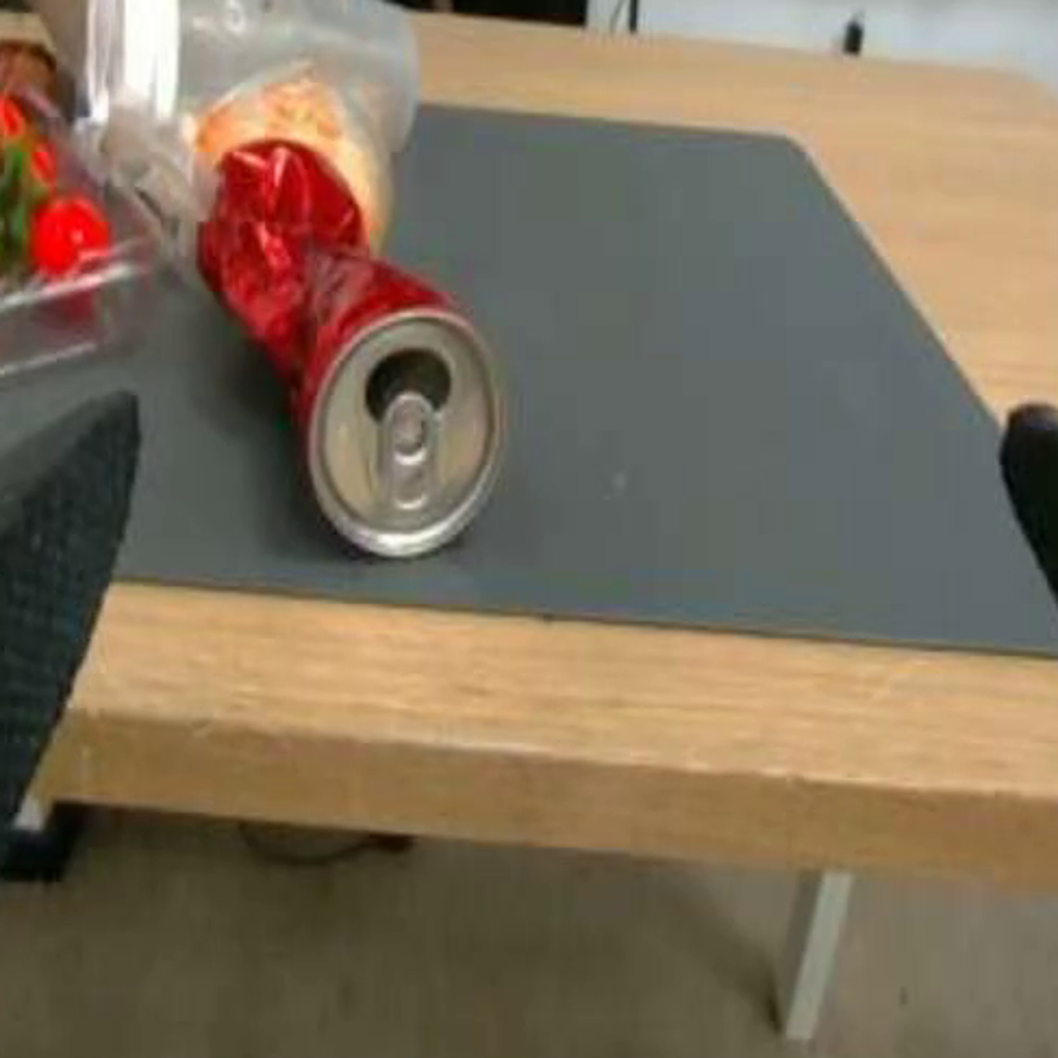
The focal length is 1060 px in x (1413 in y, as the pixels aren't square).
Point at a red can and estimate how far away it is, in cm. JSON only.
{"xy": [389, 374], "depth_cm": 27.1}
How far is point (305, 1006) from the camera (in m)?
1.055
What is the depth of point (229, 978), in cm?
106.9
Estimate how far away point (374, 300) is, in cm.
26.3
